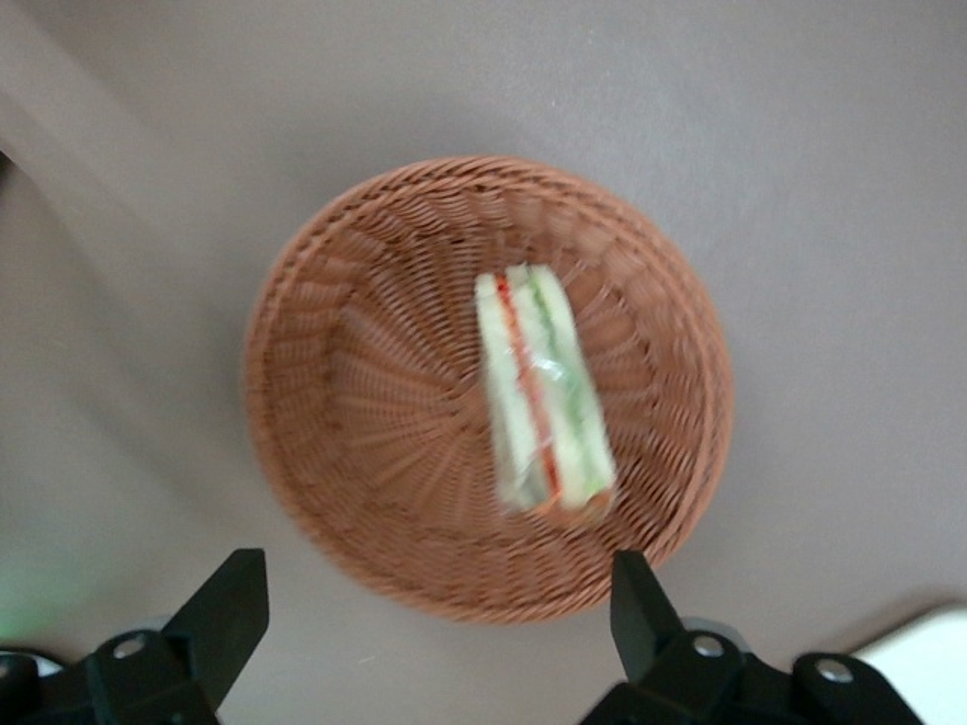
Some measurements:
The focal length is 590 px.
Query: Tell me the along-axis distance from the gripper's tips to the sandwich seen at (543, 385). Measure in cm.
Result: about 14.3 cm
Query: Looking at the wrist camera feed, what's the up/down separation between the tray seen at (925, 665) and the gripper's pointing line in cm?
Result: down by 18.7 cm
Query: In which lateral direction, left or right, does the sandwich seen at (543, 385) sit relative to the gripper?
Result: right
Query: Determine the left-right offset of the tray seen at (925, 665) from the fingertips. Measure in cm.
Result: right by 31.4 cm
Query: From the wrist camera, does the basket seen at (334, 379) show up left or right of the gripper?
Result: left
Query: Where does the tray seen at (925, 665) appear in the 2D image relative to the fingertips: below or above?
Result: below
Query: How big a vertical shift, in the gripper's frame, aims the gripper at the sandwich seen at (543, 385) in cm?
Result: up by 2.1 cm
